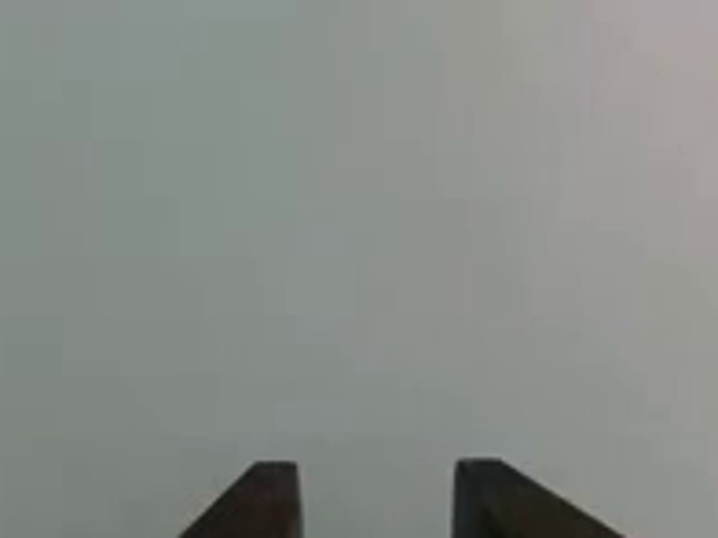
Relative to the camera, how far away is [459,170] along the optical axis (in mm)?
308

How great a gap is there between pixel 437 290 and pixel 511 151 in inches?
1.77

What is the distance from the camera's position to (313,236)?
292 mm

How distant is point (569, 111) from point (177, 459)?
140mm

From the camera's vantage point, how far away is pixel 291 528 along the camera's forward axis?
0.093 metres

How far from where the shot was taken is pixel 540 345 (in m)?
0.295

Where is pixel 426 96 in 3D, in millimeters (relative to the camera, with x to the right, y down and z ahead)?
(17, -45, 314)

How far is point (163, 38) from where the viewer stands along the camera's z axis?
0.993 ft

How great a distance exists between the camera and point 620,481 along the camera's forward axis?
11.31 inches

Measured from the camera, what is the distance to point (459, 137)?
1.023ft

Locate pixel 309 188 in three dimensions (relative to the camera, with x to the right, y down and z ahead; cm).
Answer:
(-1.3, -2.0, 29.7)

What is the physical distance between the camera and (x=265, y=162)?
0.974ft

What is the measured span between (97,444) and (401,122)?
11.3cm

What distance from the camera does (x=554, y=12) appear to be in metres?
0.332

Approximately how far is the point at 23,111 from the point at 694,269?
17.4 cm

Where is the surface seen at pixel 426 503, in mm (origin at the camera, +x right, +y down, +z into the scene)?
(15, 54, 274)

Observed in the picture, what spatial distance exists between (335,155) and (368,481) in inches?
3.26
